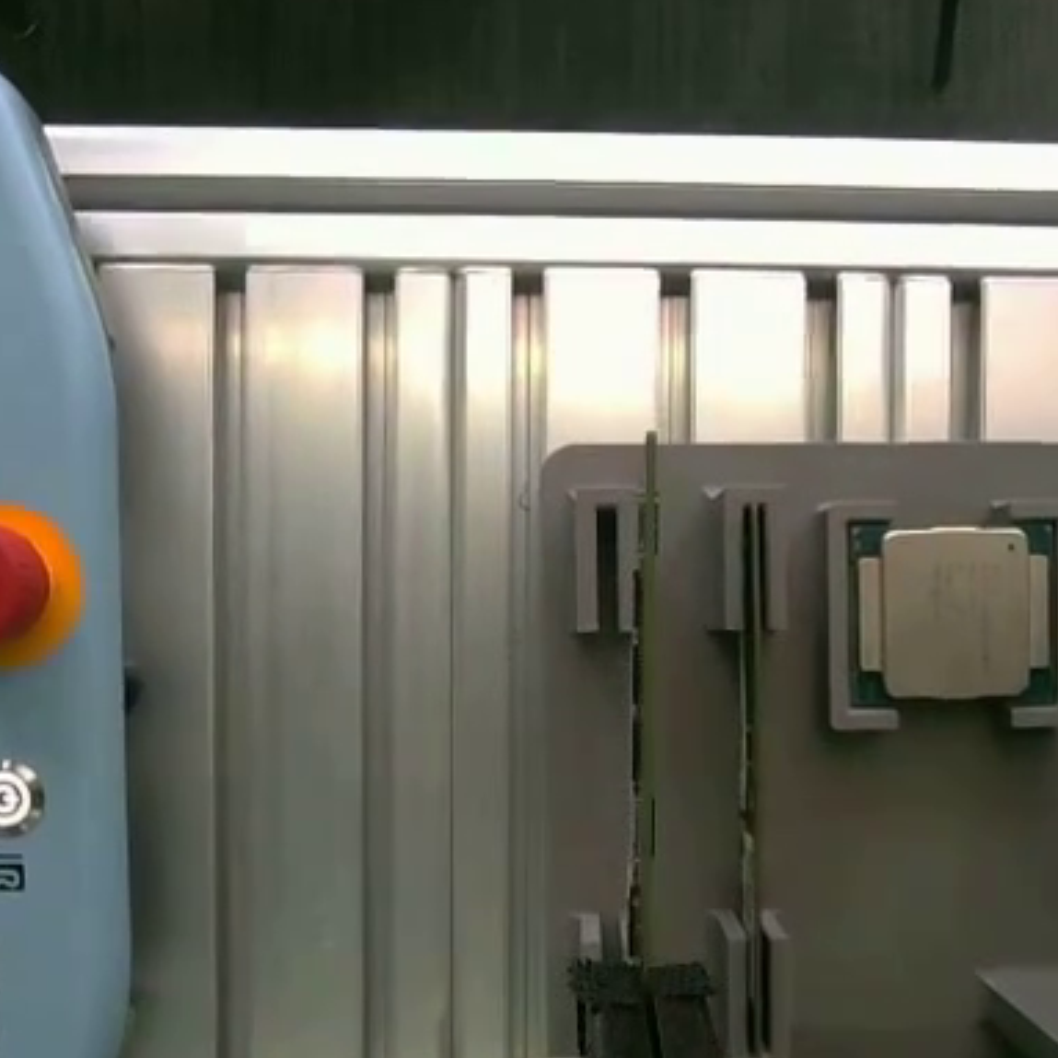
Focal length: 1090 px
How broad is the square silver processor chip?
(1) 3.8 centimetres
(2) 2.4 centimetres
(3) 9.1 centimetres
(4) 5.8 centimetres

1

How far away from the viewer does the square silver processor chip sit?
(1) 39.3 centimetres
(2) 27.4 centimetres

2

